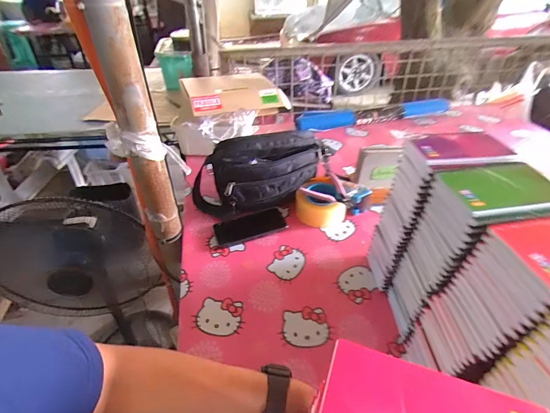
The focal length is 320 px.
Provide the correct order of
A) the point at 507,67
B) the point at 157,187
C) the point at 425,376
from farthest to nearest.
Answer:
the point at 507,67 → the point at 157,187 → the point at 425,376

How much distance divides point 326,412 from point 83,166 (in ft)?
7.062

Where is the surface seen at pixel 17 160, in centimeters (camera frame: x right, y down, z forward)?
(-161.4, -28.9, 199.7)

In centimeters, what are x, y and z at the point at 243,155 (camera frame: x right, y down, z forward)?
(-6.9, -11.4, 70.4)

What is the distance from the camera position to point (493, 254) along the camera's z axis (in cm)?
33.0

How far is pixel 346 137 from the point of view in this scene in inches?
43.86

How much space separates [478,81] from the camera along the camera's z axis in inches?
50.88

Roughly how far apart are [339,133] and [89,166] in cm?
158.3

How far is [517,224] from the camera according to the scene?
331 millimetres

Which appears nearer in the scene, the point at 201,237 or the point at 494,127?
the point at 201,237

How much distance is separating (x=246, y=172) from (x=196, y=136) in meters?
0.308

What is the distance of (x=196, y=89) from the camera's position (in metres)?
1.121

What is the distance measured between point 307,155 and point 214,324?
412 mm

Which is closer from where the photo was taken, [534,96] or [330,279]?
[330,279]

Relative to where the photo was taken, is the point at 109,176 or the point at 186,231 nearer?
the point at 186,231

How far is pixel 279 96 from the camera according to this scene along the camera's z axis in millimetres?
949

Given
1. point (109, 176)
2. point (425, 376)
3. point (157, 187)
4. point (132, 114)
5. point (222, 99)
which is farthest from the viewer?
point (109, 176)

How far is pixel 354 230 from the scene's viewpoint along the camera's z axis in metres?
0.731

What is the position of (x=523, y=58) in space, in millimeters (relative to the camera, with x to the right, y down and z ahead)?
(950, -566, 1215)

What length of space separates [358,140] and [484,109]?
635 mm

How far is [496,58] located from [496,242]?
1.247m

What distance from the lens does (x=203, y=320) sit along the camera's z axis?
563 mm

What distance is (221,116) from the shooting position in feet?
2.861
